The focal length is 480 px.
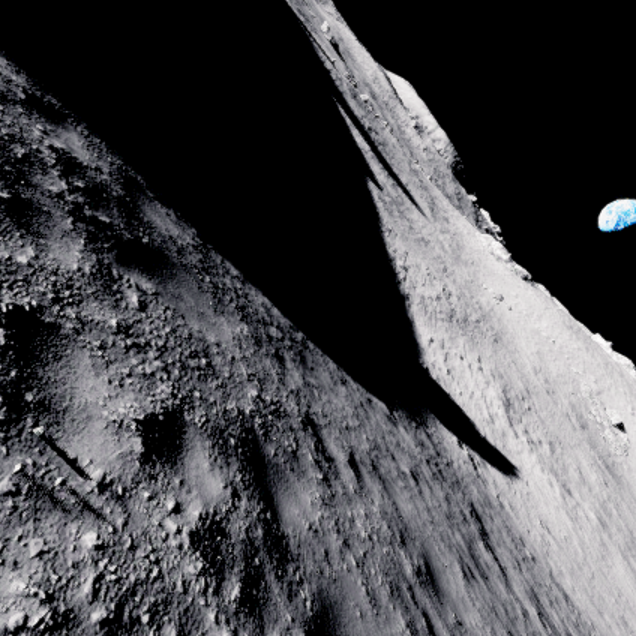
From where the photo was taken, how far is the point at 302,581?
367cm

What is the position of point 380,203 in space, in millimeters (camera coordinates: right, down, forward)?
(6278, -10972, 46978)

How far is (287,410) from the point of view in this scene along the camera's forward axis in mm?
6146

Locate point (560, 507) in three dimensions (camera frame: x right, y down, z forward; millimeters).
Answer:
(14834, 11628, 27295)

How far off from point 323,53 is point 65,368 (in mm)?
80722

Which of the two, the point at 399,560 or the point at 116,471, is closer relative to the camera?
the point at 116,471

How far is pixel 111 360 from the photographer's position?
358 centimetres

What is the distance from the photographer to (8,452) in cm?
240

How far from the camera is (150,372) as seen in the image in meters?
3.89

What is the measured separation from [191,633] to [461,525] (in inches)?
419

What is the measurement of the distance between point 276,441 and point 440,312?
35443 millimetres

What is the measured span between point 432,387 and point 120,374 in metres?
23.7

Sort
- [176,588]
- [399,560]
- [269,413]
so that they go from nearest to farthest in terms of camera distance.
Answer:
[176,588] → [269,413] → [399,560]

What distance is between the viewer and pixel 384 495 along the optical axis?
7.42 meters

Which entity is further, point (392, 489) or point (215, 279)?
point (392, 489)

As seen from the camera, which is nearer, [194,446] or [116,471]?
[116,471]

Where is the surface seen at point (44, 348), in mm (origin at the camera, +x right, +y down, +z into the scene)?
(-1642, 202, 3093)

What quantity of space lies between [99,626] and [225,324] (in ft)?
14.1

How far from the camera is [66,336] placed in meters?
3.35

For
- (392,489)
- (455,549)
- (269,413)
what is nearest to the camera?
(269,413)

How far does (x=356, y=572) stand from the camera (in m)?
4.61

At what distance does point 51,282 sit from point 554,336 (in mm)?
71126

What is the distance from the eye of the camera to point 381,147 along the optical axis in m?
71.2
